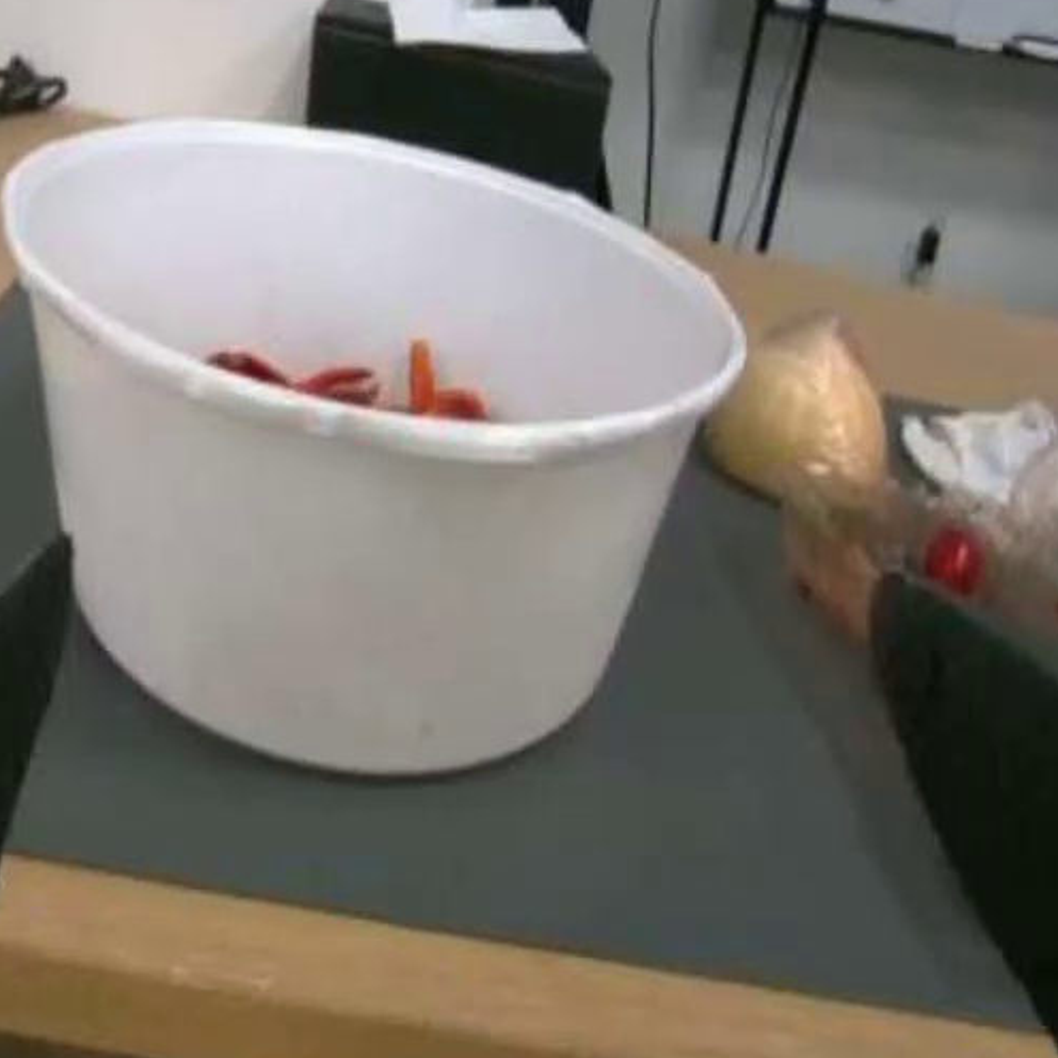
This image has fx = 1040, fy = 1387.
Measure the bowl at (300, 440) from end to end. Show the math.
Actual size ≈ 17.1 cm
Edge pixels: (41, 373), (655, 534)
Size in the image = sqrt((655 - 41)^2 + (534 - 373)^2) = 635 px
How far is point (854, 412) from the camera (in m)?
0.455
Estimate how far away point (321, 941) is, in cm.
25.0
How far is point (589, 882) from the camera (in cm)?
27.6
